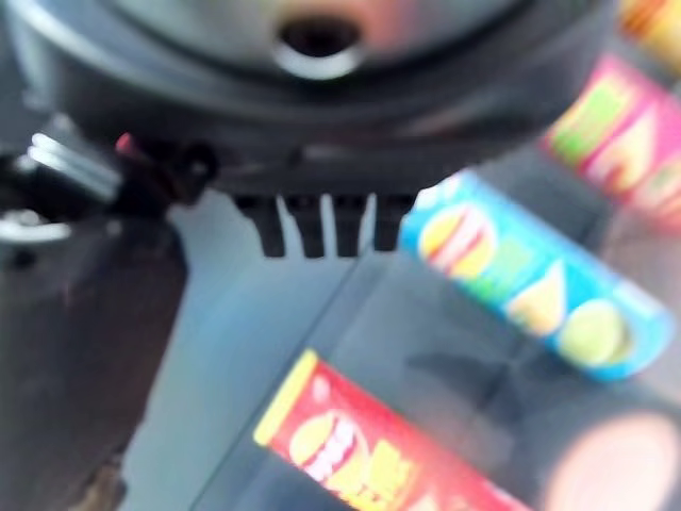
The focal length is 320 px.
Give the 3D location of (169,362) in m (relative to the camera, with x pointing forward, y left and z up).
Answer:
(0.371, 0.196, -0.111)

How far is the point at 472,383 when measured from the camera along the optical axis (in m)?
0.34

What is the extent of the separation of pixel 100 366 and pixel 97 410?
16 mm

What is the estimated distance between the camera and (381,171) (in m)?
0.07

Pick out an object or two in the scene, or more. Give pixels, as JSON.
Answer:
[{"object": "blue can", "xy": [532, 277]}, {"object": "red can", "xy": [351, 447]}]

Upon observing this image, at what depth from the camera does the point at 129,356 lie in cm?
7.7

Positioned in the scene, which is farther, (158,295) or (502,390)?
(502,390)

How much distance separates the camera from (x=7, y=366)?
0.200 feet

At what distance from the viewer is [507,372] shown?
1.110 feet

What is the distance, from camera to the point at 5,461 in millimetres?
67

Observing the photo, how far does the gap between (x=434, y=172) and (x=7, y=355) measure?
0.296 feet

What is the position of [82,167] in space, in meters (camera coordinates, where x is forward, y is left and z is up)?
(0.060, 0.048, 0.018)

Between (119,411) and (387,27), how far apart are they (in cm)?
10.3

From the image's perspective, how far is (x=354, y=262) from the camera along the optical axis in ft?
1.23

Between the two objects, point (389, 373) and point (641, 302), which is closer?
point (641, 302)

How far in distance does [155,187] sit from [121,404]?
0.06 meters

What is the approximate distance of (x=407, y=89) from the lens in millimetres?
50
